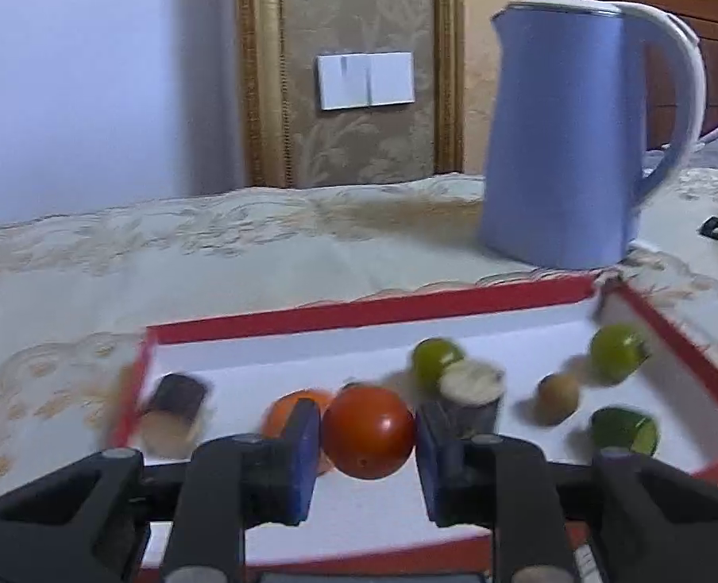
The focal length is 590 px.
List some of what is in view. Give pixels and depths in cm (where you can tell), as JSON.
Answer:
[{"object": "red-rimmed tray", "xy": [372, 314], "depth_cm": 37.8}, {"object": "brown kiwi-like fruit", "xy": [557, 398], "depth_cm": 30.5}, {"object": "red tomato", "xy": [368, 431]}, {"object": "blue kettle", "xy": [571, 132], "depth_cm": 45.0}]

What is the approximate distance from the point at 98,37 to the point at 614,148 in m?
0.776

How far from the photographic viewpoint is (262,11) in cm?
81.3

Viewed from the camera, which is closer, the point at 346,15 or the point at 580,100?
the point at 580,100

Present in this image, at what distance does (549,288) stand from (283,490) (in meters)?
0.335

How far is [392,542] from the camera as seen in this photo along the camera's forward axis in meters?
0.245

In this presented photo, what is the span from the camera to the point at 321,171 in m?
0.979

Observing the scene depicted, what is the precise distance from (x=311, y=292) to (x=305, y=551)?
0.252 meters

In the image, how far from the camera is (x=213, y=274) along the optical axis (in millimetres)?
495

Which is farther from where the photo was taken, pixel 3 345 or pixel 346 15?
pixel 346 15

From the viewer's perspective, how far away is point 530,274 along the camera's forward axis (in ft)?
1.609

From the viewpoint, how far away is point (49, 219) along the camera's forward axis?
63.7 cm

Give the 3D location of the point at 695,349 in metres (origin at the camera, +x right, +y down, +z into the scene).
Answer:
(0.200, 0.036, 0.312)

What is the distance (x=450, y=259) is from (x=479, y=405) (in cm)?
24.7

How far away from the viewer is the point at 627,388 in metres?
0.336

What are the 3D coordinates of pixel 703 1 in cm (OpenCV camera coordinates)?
(90.8, -75.8, 123.0)

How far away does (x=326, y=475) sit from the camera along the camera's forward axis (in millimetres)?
284
